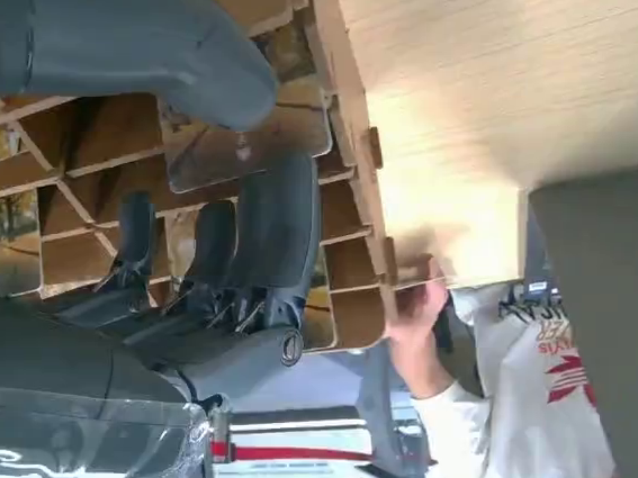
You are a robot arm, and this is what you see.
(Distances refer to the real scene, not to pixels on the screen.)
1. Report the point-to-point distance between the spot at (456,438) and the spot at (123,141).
29.3 inches
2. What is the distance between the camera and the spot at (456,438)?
30.0 inches
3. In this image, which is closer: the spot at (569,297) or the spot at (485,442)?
The spot at (569,297)
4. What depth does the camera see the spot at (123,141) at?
6.3 inches
